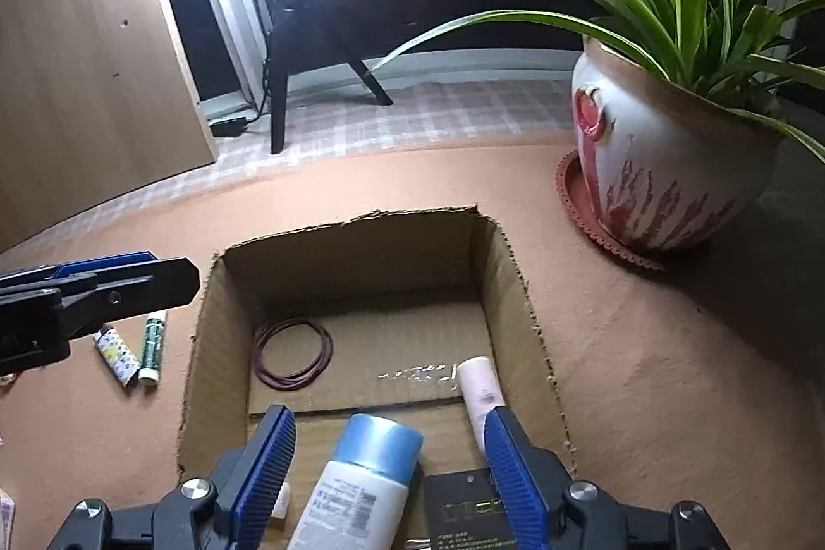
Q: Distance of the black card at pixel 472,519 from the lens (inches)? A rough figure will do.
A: 7 inches.
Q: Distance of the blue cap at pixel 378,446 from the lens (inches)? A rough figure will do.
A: 7 inches.
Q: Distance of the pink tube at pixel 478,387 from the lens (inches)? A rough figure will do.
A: 8 inches.
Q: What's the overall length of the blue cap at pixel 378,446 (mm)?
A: 41 millimeters.
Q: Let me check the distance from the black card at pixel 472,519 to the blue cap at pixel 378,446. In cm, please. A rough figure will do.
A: 6 centimeters.
